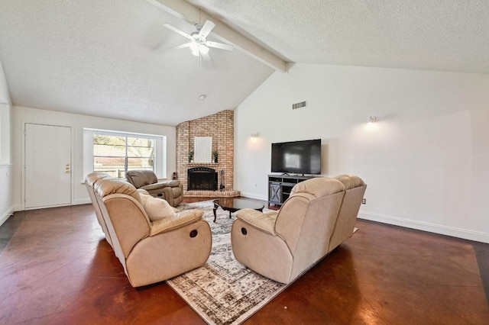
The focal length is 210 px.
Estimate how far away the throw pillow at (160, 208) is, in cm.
206.6
